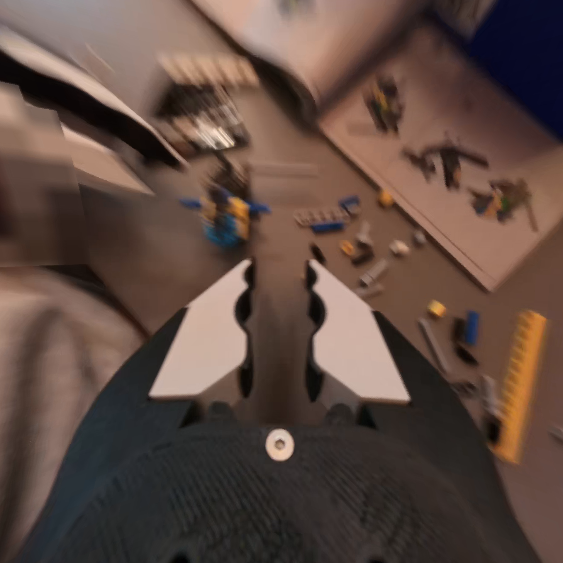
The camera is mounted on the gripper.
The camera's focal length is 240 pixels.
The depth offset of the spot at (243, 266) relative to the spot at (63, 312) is -4 cm.
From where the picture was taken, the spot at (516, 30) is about 16 cm away.
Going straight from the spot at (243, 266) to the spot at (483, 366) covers 19 cm.
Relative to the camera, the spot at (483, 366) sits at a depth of 17 cm.
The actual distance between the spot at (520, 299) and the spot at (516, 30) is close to 18 cm.
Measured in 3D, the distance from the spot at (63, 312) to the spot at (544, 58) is 37 cm.
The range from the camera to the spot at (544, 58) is 16 cm.
